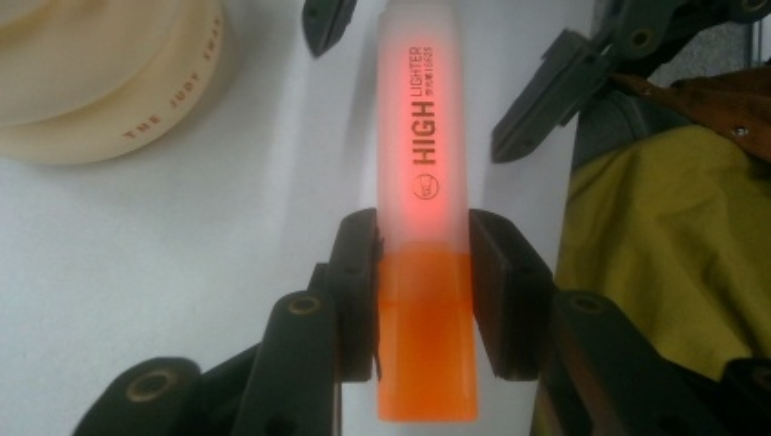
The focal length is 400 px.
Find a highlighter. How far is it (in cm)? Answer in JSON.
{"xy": [426, 386], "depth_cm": 7.8}
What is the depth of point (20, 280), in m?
0.135
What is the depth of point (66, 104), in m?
0.103
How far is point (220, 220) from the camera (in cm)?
14.7
